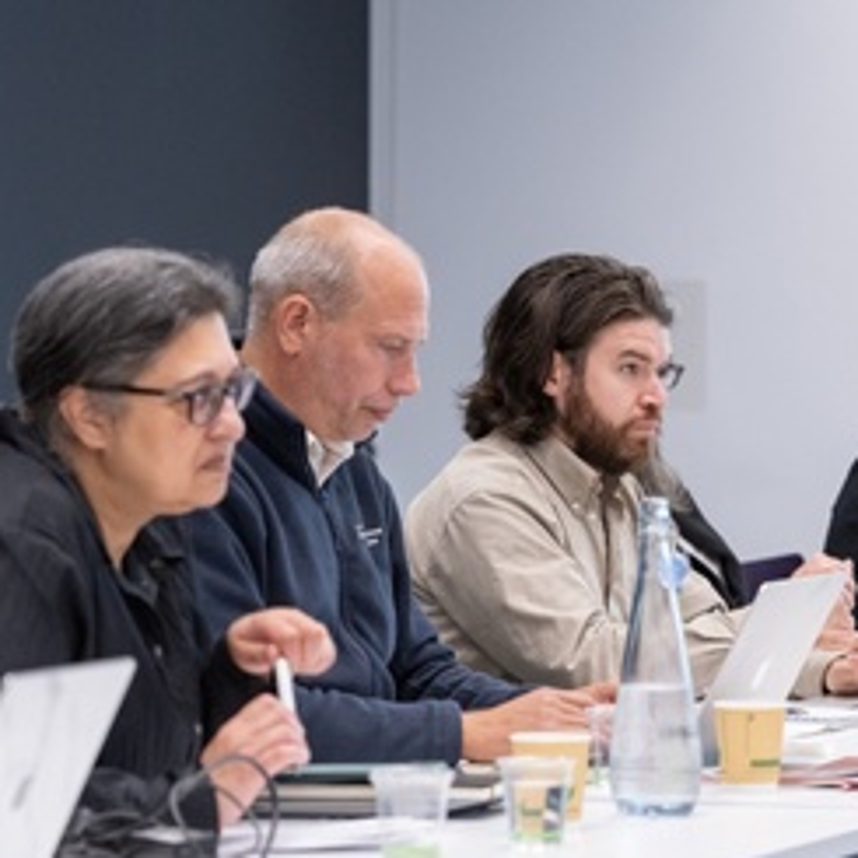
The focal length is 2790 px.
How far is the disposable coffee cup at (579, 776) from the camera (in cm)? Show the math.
Endpoints: (568, 731), (569, 821)
Physical size ≈ 10.2 cm
Apparent size = √((569 - 568)² + (821 - 731)²) = 90 px
Distance from the camera = focal length · physical size / apparent size = 2790 · 10.2 / 90 = 316.2 cm
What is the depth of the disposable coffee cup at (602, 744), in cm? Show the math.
Endpoints: (603, 704), (595, 783)
Physical size ≈ 9.9 cm
Apparent size = √((603 - 595)² + (783 - 704)²) = 79 px
Distance from the camera = focal length · physical size / apparent size = 2790 · 9.9 / 79 = 349.6 cm
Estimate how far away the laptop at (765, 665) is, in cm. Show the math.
Endpoints: (812, 574), (707, 764)
Physical size ≈ 29.6 cm
Apparent size = √((812 - 707)² + (764 - 574)²) = 217 px
Distance from the camera = focal length · physical size / apparent size = 2790 · 29.6 / 217 = 380.6 cm
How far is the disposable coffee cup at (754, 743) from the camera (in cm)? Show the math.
Endpoints: (750, 701), (750, 785)
Physical size ≈ 10.5 cm
Apparent size = 785 - 701 = 84 px
Distance from the camera = focal length · physical size / apparent size = 2790 · 10.5 / 84 = 348.8 cm
